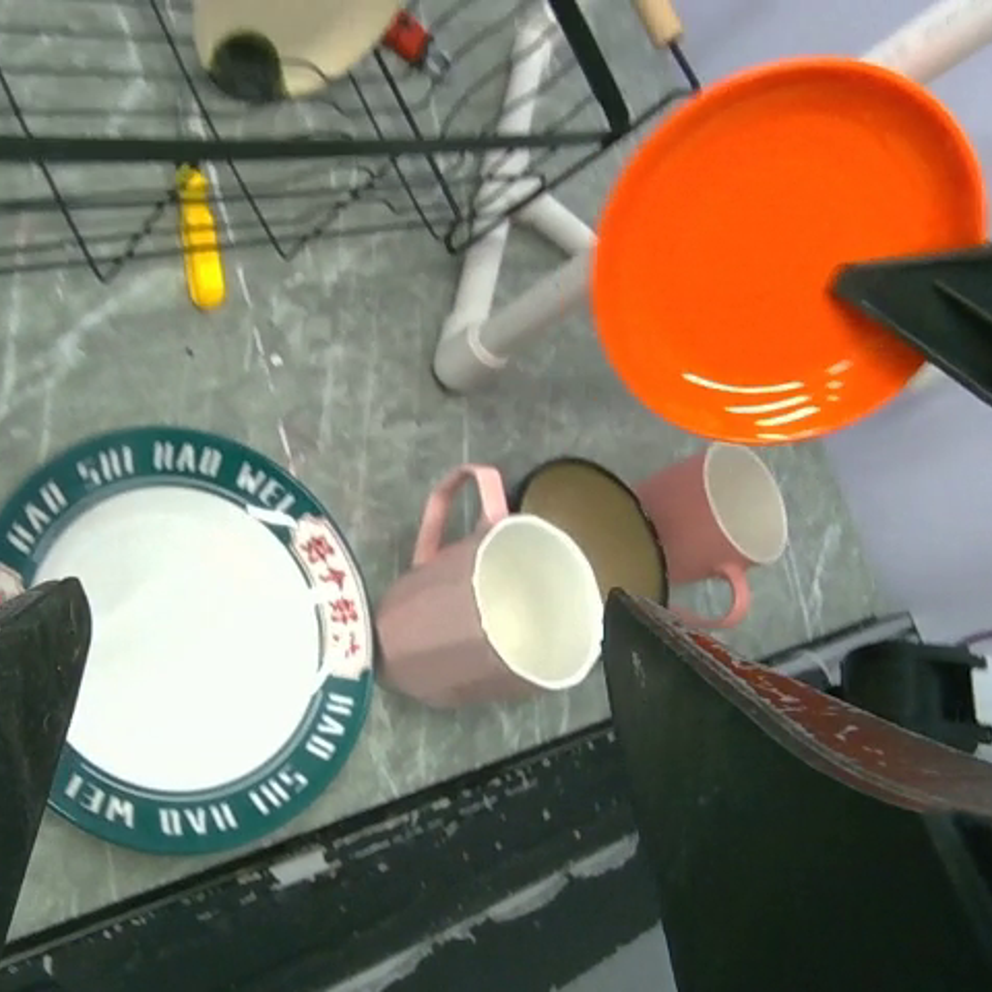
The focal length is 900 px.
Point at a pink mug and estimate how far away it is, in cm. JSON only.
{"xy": [445, 641], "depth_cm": 41.5}
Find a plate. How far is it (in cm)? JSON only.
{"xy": [220, 711], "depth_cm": 42.6}
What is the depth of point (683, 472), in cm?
56.8
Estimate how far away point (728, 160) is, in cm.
35.2
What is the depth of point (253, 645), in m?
0.448
